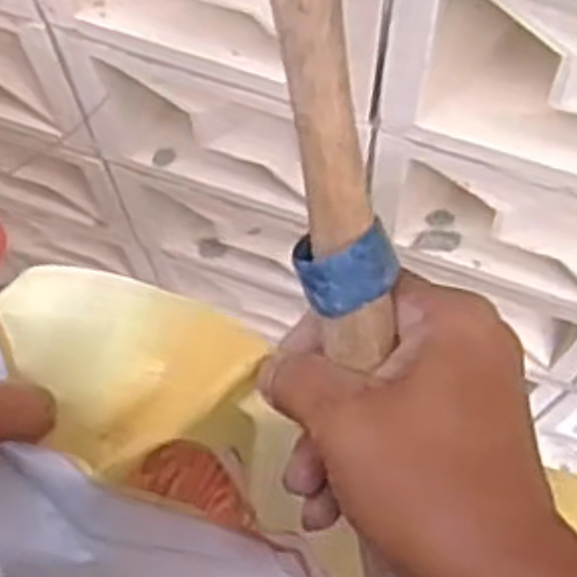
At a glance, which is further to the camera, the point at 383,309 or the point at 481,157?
the point at 481,157

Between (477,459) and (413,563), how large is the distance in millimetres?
37

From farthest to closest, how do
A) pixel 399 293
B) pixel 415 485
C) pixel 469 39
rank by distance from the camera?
pixel 469 39, pixel 399 293, pixel 415 485

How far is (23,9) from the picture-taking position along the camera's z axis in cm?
65.8

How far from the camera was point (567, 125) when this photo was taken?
0.607 meters

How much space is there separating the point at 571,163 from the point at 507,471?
300 mm

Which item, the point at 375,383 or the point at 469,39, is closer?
the point at 375,383

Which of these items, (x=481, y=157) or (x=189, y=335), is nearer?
(x=189, y=335)

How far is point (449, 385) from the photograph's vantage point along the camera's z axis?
1.210 ft

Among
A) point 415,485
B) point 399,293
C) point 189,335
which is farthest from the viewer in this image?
point 189,335

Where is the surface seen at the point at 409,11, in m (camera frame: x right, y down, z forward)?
(0.056, -0.127, 0.523)

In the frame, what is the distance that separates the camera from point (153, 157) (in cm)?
83.1

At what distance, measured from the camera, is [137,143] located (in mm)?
821

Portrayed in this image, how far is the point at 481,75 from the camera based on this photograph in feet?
1.971

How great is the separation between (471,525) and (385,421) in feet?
0.134

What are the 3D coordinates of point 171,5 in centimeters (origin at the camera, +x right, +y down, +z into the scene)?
(-6.4, -15.5, 62.4)

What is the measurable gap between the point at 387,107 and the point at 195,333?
219mm

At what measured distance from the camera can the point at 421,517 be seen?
35.8 cm

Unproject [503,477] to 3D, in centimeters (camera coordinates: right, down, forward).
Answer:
(6.7, 5.9, 36.2)

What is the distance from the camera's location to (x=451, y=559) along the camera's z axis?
35.4 centimetres

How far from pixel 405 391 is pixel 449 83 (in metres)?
0.283

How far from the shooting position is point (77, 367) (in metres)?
0.480

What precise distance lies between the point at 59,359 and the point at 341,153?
6.60 inches
